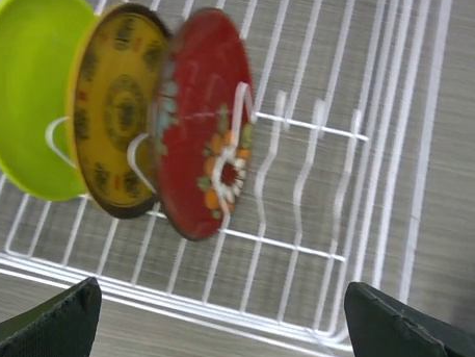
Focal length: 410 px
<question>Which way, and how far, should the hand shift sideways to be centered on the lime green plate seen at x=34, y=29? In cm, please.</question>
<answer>To line the gripper up with the lime green plate seen at x=34, y=29, it needs to move 12.6 cm to the left.</answer>
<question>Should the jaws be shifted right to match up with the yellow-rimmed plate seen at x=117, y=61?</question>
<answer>no</answer>
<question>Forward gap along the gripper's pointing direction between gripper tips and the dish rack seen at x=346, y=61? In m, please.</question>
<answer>The along-axis distance from the fingertips to the dish rack seen at x=346, y=61 works out to 0.304 m.</answer>
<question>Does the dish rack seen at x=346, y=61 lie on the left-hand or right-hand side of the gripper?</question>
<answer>Aligning the TCP with the dish rack seen at x=346, y=61 requires a shift to the right.</answer>
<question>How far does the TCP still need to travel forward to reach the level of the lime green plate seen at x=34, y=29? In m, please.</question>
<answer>The approach-axis offset between the TCP and the lime green plate seen at x=34, y=29 is 0.193 m.</answer>
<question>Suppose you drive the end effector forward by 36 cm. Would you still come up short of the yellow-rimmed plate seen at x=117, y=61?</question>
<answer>no</answer>
